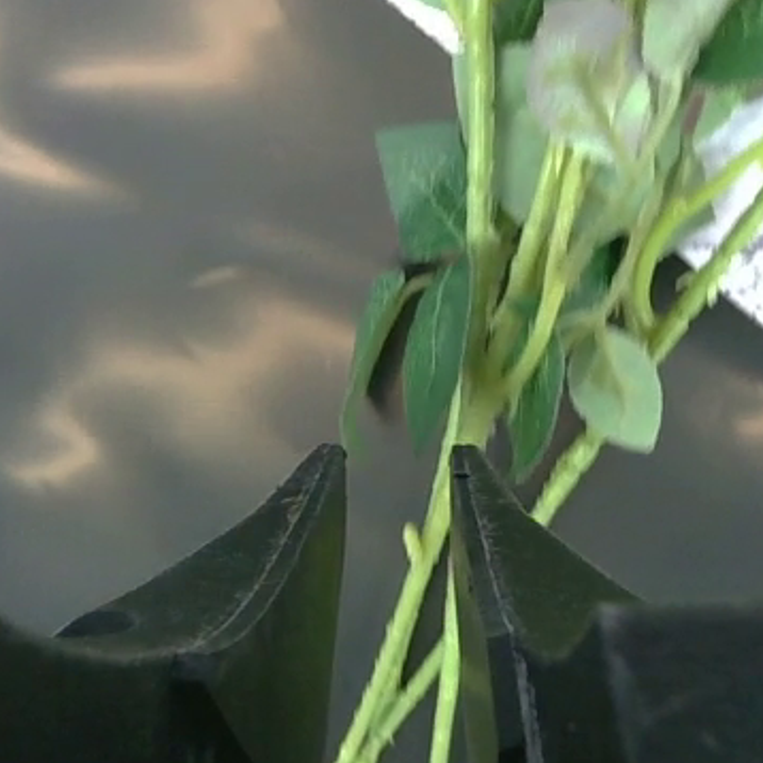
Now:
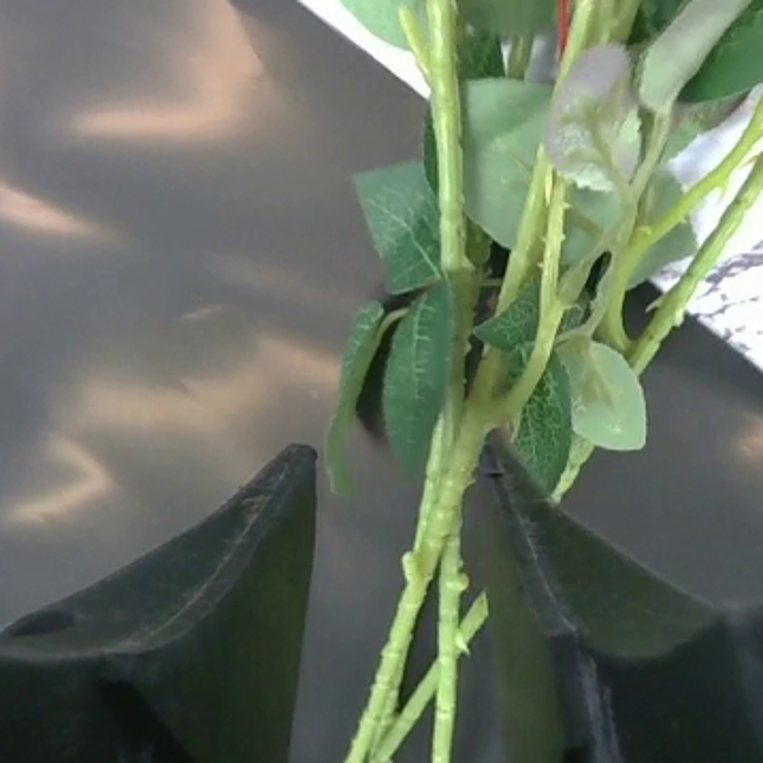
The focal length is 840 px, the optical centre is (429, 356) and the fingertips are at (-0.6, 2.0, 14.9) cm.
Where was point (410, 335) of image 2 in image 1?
[432, 308]
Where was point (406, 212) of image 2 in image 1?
[426, 174]
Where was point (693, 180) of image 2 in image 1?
[733, 152]
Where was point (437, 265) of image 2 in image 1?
[462, 234]
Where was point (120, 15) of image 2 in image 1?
out of view
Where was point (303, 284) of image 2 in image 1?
[318, 247]
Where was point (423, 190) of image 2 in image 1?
[447, 153]
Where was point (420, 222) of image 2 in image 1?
[442, 187]
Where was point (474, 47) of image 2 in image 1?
[516, 7]
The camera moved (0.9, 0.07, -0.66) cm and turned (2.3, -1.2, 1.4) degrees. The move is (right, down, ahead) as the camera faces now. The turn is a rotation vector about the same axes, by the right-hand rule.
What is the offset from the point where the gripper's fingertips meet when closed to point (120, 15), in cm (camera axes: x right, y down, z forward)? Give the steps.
In image 1: out of view, so can't triangulate
Depth ≈ 20.4 cm
Right of the camera ≈ -7.6 cm
Down from the camera ≈ -8.4 cm
Offset = (right, down, depth) − fingertips = (-7.6, -8.4, 20.4) − (-0.6, 2.0, 14.9) = (-7.0, -10.4, 5.5) cm
If I closed now, would that point be between the fingertips? no
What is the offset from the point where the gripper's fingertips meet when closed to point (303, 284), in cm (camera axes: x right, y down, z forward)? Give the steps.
In image 1: (318, 247)
Lens distortion: small
Without the rotation = (318, 247) rotated by (-2.3, 1.2, -1.4) degrees = (334, 284)
Disparity in x = 334 − 303 = 31 px
Pixels from centre = 334 − 429 = -95 px
Depth = (focal length × move right − pixels from centre × move ahead) ÷ disparity = (840 × 0.9 − (-95) × (-0.66)) ÷ 31 = (756 − 62.7) ÷ 31 = 693.3 ÷ 31 = 22.4 cm
Right of the camera = (x − centre x) × depth ÷ focal length = (303 − 429) × 22.4 ÷ 840 = -3.4 cm
Down from the camera = (y − centre y) × depth ÷ focal length = (284 − 356) × 22.4 ÷ 840 = -1.9 cm
Offset = (right, down, depth) − fingertips = (-3.4, -1.9, 22.4) − (-0.6, 2.0, 14.9) = (-2.8, -3.9, 7.5) cm
If I closed now, would that point be between the fingertips? no
